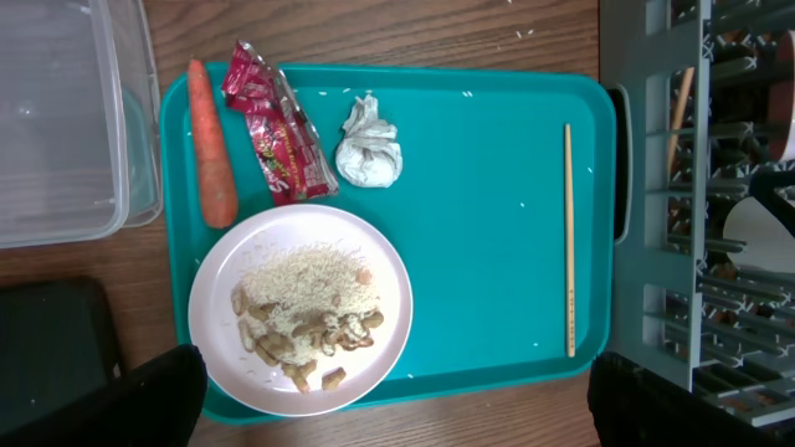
Relative to the gripper, the carrot located at (214,169) is on the left.
To line up with the gripper, the red wrapper located at (302,179) should be shifted sideways, as seen in the image, to the right.
